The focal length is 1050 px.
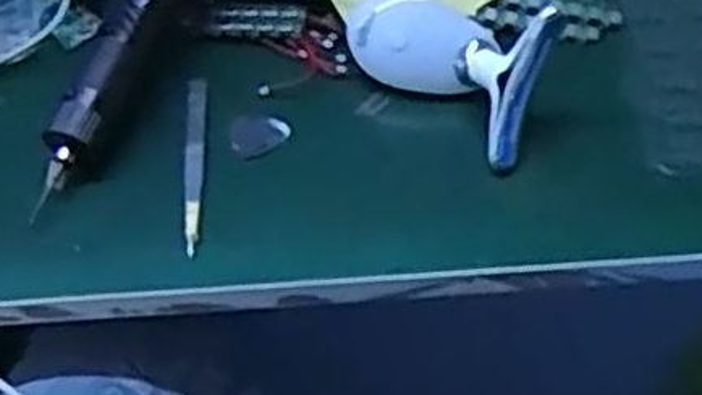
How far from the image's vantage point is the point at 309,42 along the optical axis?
610 millimetres

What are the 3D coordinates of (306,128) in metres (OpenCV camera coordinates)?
(-0.025, -0.037, 0.573)

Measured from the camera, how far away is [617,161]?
555 millimetres

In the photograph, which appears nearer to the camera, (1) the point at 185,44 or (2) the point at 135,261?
(2) the point at 135,261

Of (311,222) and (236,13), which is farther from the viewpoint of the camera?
(236,13)

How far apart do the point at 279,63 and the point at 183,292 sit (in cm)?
15.9

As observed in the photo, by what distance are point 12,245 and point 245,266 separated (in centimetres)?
11.9

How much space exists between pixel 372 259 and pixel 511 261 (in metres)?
0.07

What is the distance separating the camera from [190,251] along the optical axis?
52.5 cm

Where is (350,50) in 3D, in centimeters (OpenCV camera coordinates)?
(-0.1, -8.2, 58.8)

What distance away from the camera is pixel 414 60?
0.56m

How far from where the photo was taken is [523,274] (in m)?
0.51

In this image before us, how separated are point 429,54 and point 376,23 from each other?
0.04 m

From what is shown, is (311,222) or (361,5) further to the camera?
(361,5)

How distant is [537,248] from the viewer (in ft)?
1.69

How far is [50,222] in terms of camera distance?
532mm

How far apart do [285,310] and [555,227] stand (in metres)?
0.14

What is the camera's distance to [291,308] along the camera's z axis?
52.0 cm

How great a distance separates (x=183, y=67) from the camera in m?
0.60

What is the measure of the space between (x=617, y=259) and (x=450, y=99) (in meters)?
0.13

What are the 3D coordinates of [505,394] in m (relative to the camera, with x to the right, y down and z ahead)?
(0.158, 0.202, 1.074)
